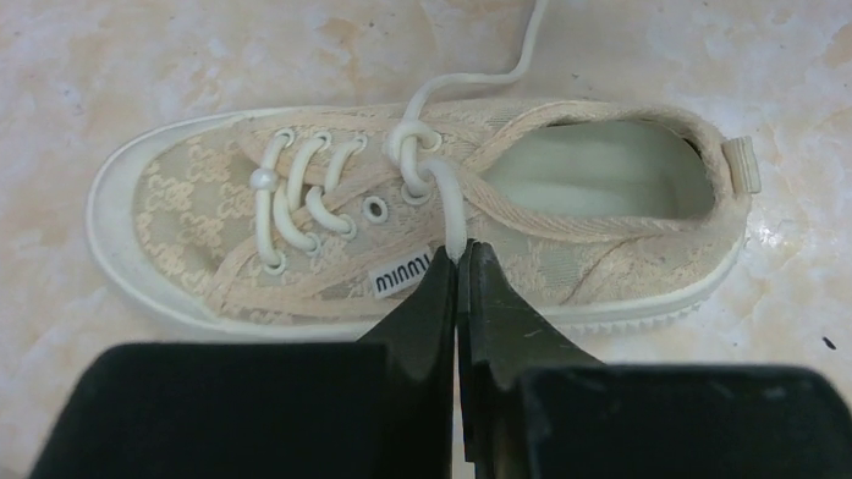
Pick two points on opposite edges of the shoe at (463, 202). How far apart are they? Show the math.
True size ≈ 19.4 cm
Opposite edges: (168, 325), (685, 111)
Size in the image = √((685 − 168)² + (325 − 111)²) = 560 px
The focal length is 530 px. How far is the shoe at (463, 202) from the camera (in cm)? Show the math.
Depth = focal length × true size ÷ size in the image = 530 × 19.4 ÷ 560 = 18.4 cm
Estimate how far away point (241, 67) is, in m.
0.27
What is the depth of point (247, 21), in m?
0.28
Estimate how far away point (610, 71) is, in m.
0.24
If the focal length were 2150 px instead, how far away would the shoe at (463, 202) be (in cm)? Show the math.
Depth = focal length × true size ÷ size in the image = 2150 × 19.4 ÷ 560 = 74.5 cm
